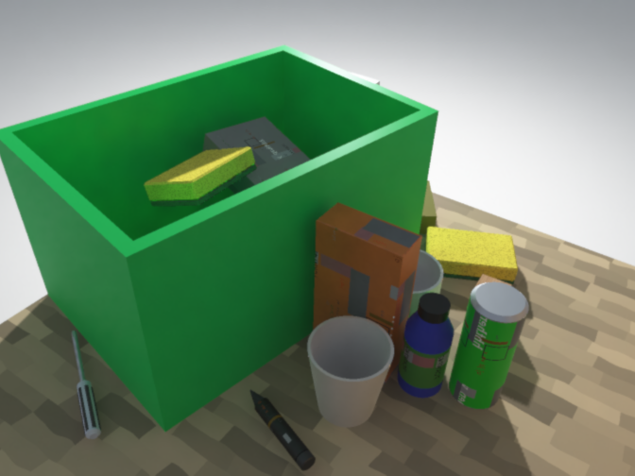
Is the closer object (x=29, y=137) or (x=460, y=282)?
(x=29, y=137)

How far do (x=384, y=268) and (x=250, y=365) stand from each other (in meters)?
0.19

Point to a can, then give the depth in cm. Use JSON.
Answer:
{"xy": [487, 344], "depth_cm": 54.5}

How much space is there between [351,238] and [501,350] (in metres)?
0.17

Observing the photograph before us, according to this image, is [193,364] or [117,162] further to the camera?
[117,162]

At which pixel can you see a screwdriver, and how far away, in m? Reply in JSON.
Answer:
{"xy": [86, 397], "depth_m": 0.592}

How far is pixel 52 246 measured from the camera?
0.60 m

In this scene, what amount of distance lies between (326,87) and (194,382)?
39.7 centimetres

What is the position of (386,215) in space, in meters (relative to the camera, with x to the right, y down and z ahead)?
(0.079, -0.025, 0.680)

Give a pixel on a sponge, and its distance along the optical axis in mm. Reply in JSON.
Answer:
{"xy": [472, 254], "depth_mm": 763}

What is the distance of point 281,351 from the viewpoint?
0.66 meters

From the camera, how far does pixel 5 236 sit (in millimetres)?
1850

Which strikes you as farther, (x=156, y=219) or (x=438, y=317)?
(x=156, y=219)

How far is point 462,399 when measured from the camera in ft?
1.98

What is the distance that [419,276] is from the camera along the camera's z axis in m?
0.69

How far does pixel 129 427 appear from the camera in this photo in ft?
1.91

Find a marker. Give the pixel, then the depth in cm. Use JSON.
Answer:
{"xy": [283, 432], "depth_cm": 56.3}

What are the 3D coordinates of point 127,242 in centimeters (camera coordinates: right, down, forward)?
(-14.6, 0.3, 45.8)

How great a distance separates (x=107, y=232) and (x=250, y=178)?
240 millimetres

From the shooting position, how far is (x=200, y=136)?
29.79 inches

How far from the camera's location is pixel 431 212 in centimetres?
82.8
